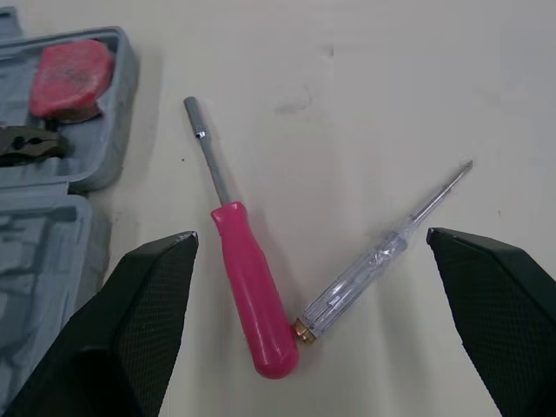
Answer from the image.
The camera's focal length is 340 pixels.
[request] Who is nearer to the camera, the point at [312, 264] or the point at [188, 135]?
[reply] The point at [312, 264], it seems.
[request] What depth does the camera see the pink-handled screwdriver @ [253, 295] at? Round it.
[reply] The depth is 16 centimetres.
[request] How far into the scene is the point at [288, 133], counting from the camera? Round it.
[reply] It's about 22 centimetres away.
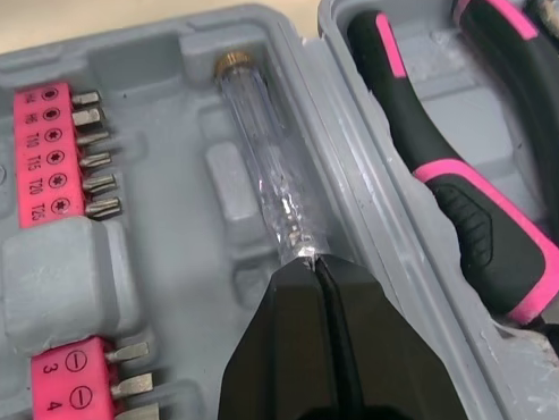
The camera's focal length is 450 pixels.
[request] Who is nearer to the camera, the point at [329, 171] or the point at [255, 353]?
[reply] The point at [255, 353], it seems.
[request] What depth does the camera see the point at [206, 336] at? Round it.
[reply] The depth is 11 centimetres.
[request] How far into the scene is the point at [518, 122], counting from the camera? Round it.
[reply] It's about 14 centimetres away.
